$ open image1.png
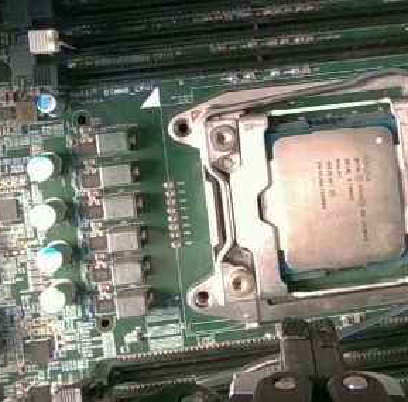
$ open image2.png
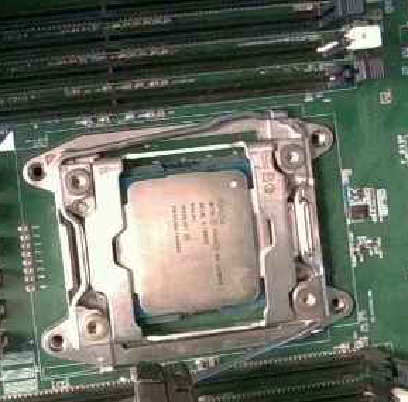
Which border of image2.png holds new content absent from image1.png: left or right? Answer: right
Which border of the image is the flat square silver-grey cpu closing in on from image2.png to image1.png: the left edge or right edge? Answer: right edge
